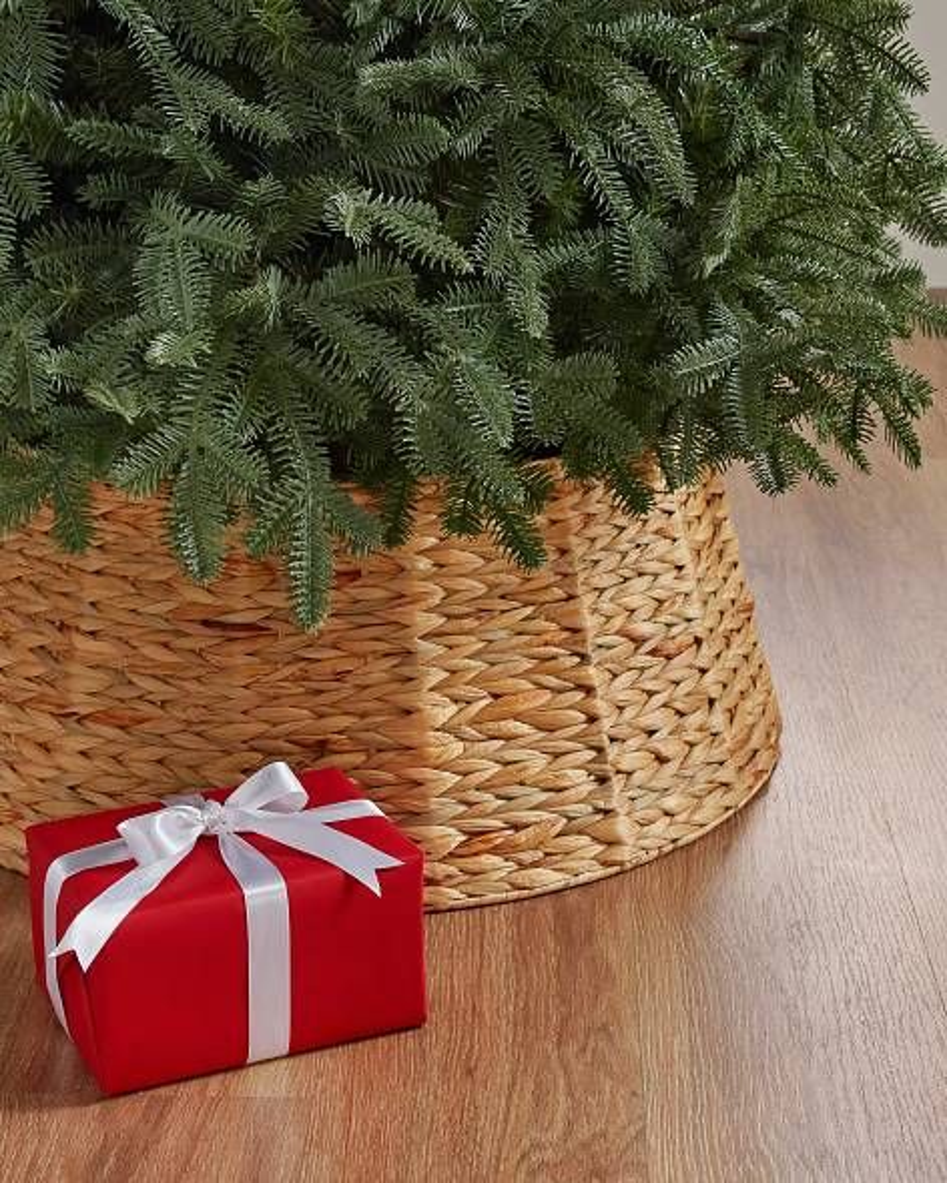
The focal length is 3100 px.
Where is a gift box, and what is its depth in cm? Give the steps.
Position in the image: (227, 925)
Edges: (39, 953), (420, 901)
Span in pixels = √((420 − 39)² + (953 − 901)²) = 385 px
Actual span ≈ 23.0 cm
Distance from the camera = focal length × actual span ÷ span in pixels = 3100 × 23.0 ÷ 385 = 185.2 cm
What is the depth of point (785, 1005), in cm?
193.9
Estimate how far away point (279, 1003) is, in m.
1.861
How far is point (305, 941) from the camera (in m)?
1.849
